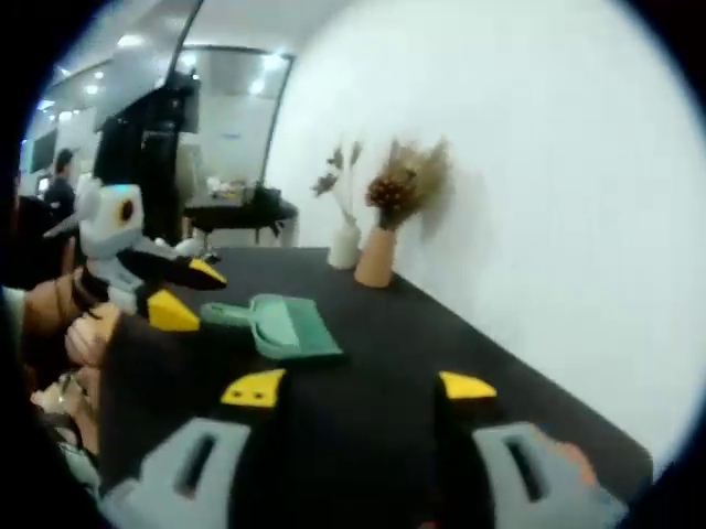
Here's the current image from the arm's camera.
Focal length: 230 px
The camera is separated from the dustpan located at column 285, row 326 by 31.6 cm.
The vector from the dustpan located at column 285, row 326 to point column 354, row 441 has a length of 18.8 cm.
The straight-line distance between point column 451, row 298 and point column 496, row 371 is 22.7 cm.
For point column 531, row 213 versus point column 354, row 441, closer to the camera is point column 354, row 441.
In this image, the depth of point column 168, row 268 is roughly 17.8 cm.
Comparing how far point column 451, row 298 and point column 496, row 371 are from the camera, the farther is point column 451, row 298.
